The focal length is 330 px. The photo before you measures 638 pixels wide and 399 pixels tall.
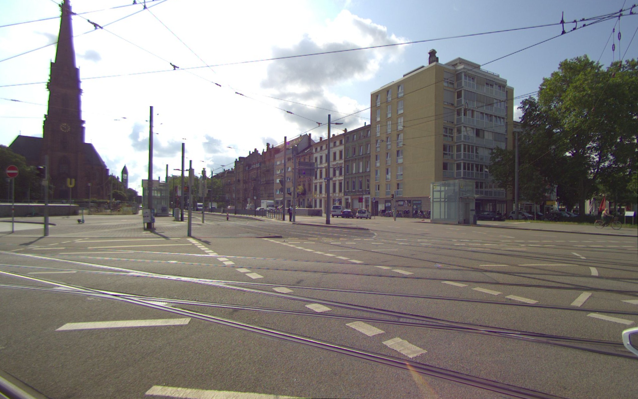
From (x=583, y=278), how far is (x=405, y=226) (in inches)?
726

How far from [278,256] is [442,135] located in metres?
47.0

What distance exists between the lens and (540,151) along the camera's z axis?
42830 mm

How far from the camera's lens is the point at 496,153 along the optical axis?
47.4 m

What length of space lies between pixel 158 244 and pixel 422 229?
17.0m

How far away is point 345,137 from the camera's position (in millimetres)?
71502

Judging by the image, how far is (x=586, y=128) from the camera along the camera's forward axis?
1484 inches

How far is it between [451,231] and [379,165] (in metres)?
40.8

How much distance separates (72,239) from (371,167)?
54675 millimetres

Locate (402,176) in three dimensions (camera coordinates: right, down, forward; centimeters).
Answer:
(1392, -429, 5638)

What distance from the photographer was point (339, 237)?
53.2 feet

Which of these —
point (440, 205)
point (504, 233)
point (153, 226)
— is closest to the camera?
point (504, 233)

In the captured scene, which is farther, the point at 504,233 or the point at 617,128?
the point at 617,128

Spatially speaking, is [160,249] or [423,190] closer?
[160,249]

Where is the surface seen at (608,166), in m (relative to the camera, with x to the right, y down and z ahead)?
(36.33, -4.27, 41.34)

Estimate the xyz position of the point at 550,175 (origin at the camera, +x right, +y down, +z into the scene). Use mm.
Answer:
(36766, -4158, 52624)

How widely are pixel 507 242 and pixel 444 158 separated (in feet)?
125

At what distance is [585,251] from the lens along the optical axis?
12.2 metres

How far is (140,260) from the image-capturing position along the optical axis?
29.2 feet

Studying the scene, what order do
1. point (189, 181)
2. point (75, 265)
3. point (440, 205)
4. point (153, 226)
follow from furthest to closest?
1. point (440, 205)
2. point (189, 181)
3. point (153, 226)
4. point (75, 265)

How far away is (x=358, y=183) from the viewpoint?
6721 centimetres

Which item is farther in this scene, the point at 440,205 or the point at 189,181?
the point at 440,205

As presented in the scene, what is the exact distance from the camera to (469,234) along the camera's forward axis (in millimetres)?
19084
